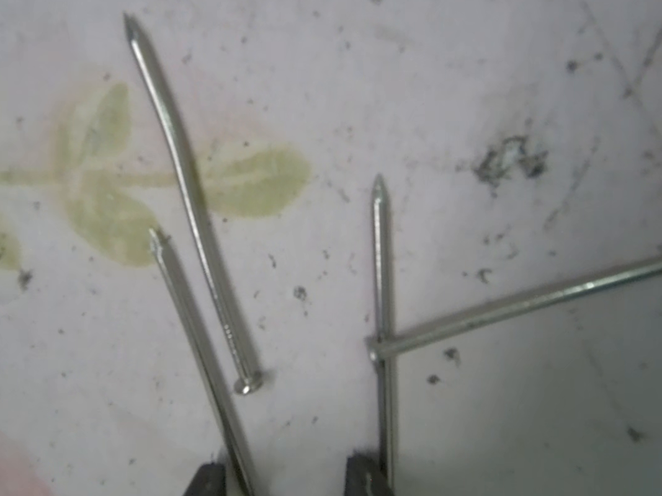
| the desktop at (527, 75) camera depth | 83 mm |
| estimated 3D distance, point (239, 340) to point (268, 89) | 50 mm |
| point (256, 193) to point (568, 60) straight line | 63 mm |
| lens-to-point (368, 189) distance | 86 mm |
| measured depth of point (317, 57) | 80 mm |
